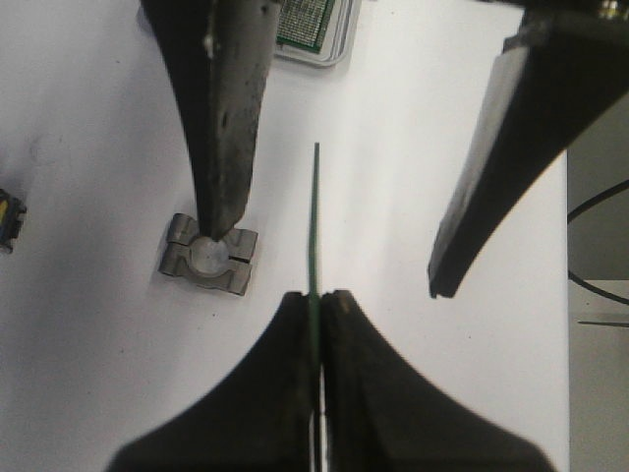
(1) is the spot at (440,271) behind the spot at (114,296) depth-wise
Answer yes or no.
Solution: No
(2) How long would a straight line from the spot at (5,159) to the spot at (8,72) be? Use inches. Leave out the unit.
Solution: 2.4
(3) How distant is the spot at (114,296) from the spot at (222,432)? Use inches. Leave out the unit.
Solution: 9.8
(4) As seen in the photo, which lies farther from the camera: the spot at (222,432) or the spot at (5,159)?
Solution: spot at (5,159)
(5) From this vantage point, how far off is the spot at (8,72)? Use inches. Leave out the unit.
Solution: 12.4
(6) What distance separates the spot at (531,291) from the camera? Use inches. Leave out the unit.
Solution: 12.8
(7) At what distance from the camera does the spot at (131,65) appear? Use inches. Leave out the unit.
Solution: 13.0
